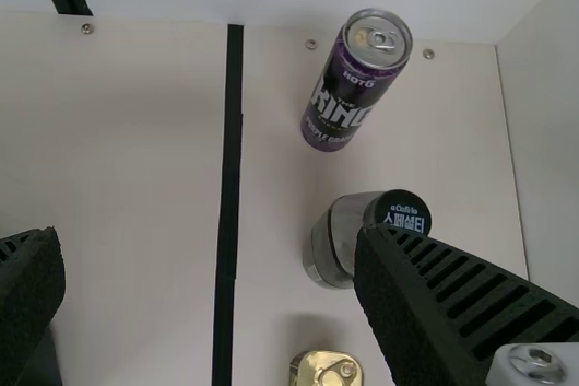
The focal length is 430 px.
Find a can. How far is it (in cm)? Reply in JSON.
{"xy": [371, 49], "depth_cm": 32.1}
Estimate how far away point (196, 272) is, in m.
0.416
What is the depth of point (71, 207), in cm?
42.6
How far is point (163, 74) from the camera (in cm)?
47.3
